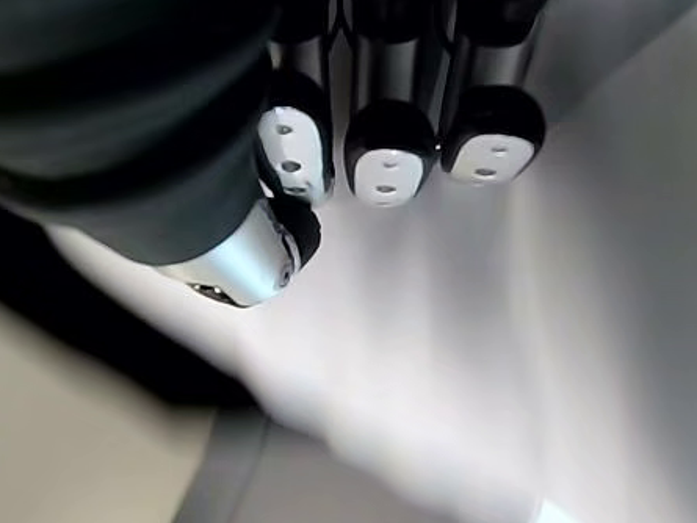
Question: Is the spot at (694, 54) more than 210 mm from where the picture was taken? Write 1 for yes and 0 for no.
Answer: 0

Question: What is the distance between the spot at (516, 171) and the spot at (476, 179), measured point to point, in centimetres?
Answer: roughly 0.8 cm

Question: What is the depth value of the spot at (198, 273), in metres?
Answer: roughly 0.093 m

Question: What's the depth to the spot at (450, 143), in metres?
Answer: roughly 0.092 m

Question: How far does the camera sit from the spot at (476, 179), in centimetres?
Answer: roughly 10.1 cm

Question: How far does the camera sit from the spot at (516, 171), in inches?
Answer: roughly 3.8 in

